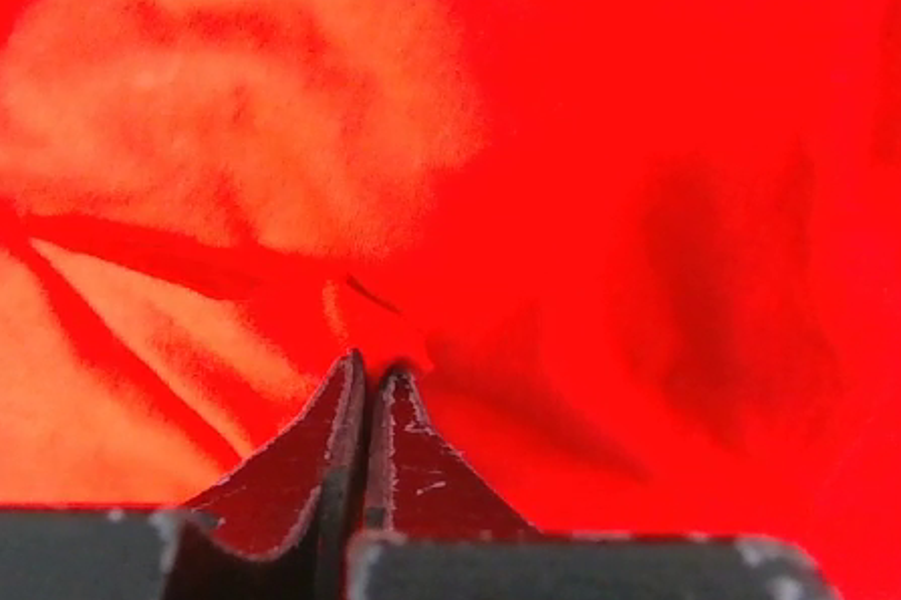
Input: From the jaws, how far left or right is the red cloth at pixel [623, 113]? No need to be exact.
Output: Right: 4 centimeters.
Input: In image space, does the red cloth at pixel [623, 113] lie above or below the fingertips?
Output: Above.
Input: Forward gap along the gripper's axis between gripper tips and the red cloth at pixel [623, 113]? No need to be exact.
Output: 3 centimeters.
